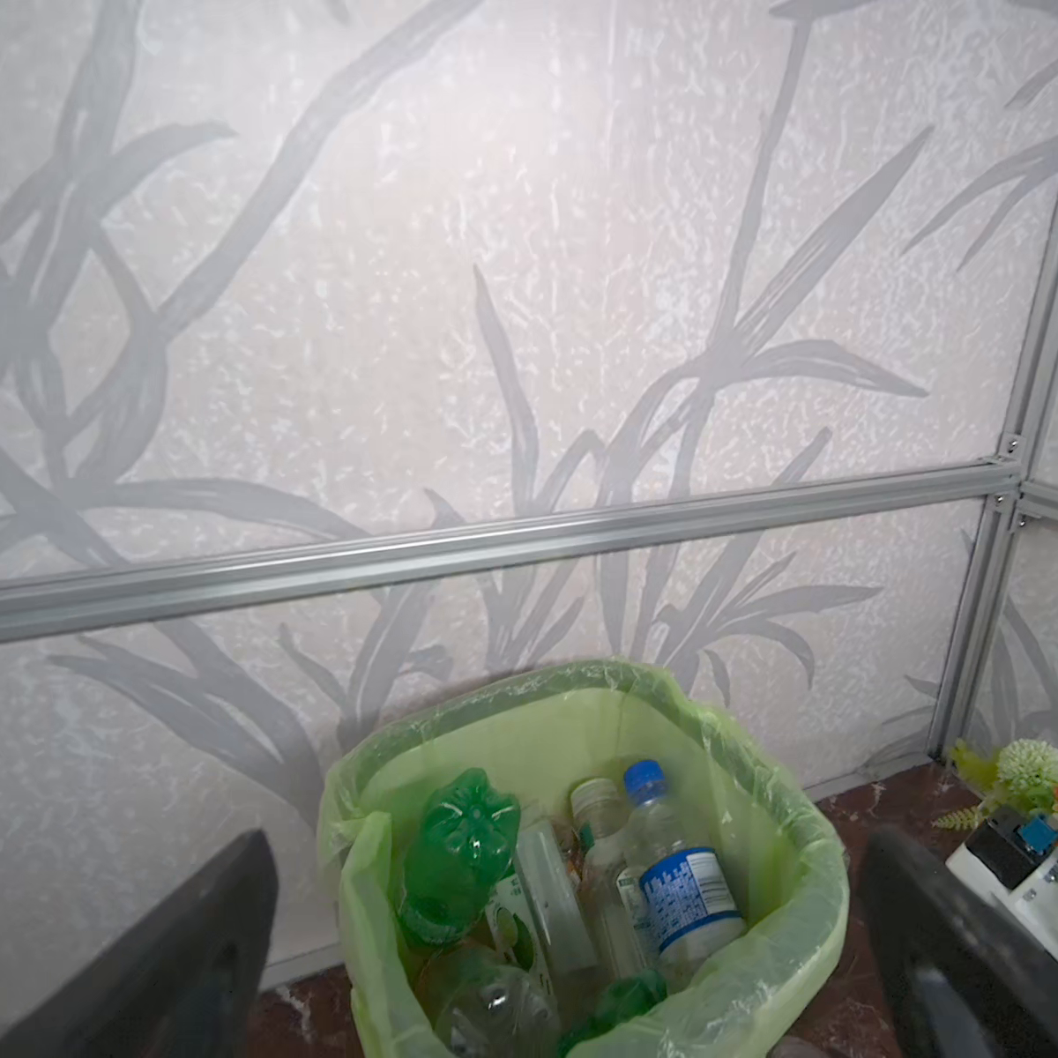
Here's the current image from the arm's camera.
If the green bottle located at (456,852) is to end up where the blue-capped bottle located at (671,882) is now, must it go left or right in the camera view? right
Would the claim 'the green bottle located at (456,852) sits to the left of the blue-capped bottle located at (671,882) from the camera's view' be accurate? yes
